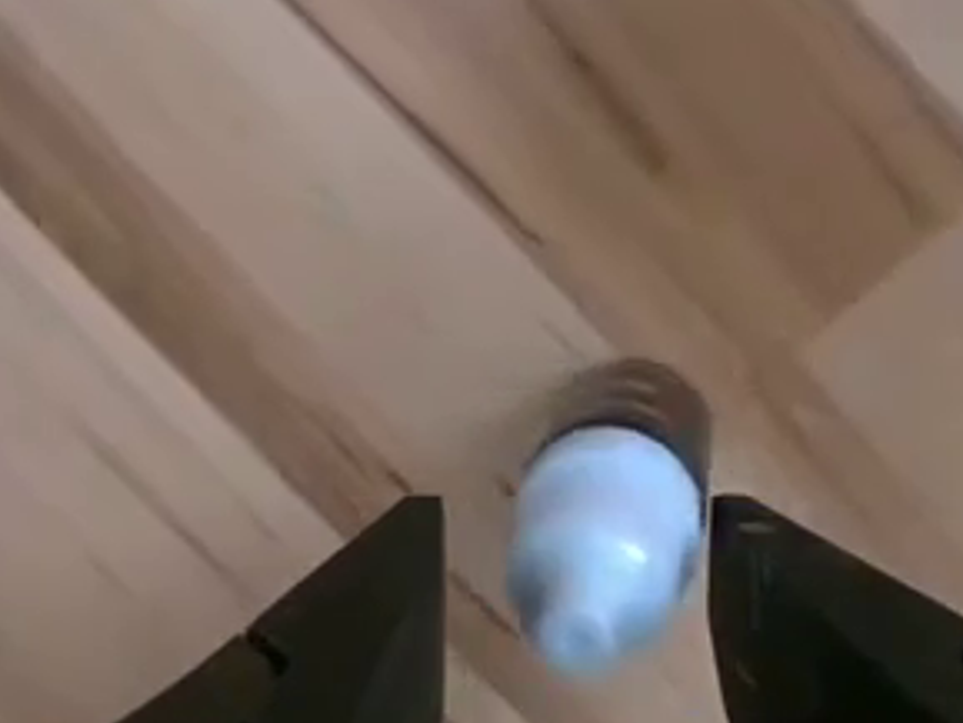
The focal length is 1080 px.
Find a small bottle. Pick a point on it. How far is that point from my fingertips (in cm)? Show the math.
Where the fingertips would meet: pixel (588, 537), depth ~ 10.9 cm
Small bottle: pixel (618, 471), depth ~ 9.9 cm
Ahead = object depth - fingertip depth = 9.9 - 10.9 = -1.0 cm
Right of the fingertips ~ 0.2 cm
Down from the fingertips ~ -0.8 cm
Straight-line distance = sqrt(ahead**2 + right**2 + down**2) = sqrt((-1.0)**2 + 0.2**2 + (-0.8)**2) = 1.3 cm
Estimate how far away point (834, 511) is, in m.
0.126
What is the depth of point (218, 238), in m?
0.133
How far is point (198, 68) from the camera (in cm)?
12.8
